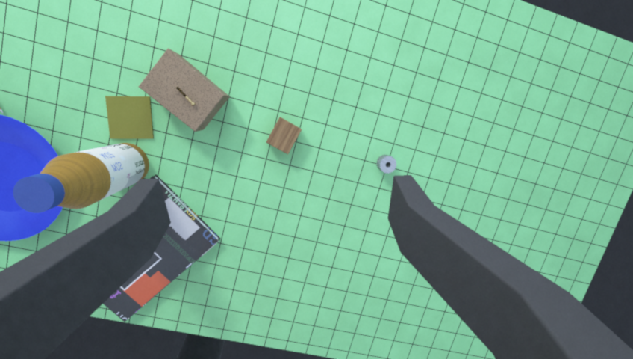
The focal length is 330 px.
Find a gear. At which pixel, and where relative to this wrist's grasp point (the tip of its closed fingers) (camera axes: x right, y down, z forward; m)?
[389, 164], offset (0.113, -0.028, 0.314)

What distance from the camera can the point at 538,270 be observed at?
514 mm

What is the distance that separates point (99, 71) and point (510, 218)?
1.930 feet

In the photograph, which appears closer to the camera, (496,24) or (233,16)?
(233,16)

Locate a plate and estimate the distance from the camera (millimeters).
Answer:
[16, 164], 403 millimeters

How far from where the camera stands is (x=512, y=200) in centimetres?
48.5

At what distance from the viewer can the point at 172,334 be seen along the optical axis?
1495mm

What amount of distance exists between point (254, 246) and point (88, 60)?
0.306 m

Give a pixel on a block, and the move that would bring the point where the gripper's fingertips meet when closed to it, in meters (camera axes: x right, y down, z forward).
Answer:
(284, 135), offset (-0.026, -0.063, 0.282)

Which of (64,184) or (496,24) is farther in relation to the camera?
(496,24)

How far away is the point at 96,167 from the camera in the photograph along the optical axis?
12.20 inches

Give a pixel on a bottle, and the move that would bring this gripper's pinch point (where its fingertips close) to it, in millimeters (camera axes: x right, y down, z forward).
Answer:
(82, 178), offset (-195, -9, 165)

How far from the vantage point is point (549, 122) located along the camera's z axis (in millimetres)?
466

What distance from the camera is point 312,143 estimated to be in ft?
1.438

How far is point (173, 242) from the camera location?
0.434m

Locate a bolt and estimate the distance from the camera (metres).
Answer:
[186,96], 0.366 metres

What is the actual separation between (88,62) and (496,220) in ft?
1.914

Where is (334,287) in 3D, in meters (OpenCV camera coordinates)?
(0.026, 0.159, 0.484)

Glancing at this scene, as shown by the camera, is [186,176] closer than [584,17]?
Yes

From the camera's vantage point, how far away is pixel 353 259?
0.478 m

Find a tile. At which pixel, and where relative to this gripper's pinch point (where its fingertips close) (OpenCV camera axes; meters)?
(129, 117), offset (-0.216, -0.085, 0.277)

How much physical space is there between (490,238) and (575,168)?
0.529 feet

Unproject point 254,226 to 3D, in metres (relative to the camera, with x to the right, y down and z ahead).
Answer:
(-0.086, 0.064, 0.453)
